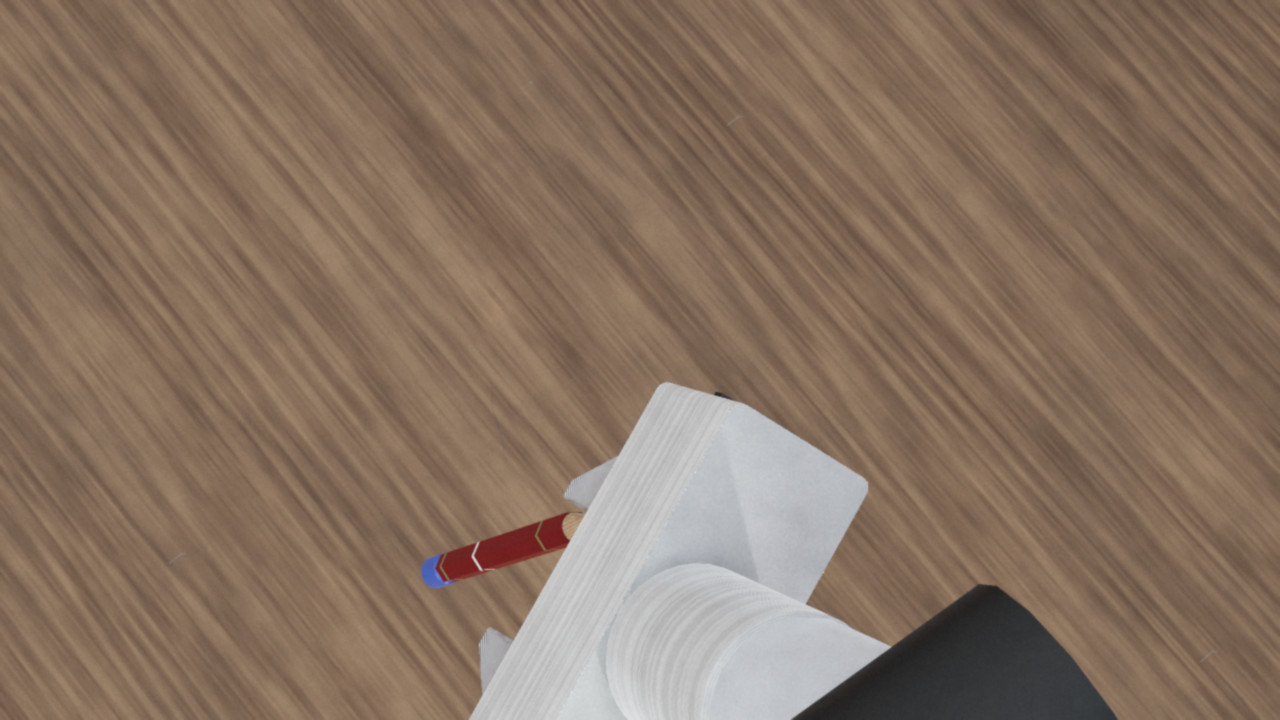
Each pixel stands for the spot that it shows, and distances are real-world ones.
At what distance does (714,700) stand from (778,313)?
22.38 inches

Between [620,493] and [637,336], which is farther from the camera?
[637,336]

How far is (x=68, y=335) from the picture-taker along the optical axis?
3.637 feet

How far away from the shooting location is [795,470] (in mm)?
633

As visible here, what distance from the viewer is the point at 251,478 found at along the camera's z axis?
3.584ft

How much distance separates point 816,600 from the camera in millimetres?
1079

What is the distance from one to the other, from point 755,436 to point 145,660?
0.52 metres

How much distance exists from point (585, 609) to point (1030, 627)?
18.0 centimetres

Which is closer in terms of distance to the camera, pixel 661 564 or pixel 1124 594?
pixel 661 564

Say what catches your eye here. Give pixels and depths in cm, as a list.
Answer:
- pencil [501,550]: 76.5 cm

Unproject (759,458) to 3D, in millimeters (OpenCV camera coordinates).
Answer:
(30, 25, 629)

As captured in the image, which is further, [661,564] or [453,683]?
[453,683]

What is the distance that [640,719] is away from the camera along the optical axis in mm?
603

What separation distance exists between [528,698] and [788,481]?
0.09m

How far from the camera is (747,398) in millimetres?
1102

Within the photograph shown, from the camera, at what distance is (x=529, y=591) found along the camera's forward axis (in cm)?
108.0

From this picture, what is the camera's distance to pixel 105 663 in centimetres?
107.2

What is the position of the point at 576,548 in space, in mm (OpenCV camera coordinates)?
(-17, 50, 663)
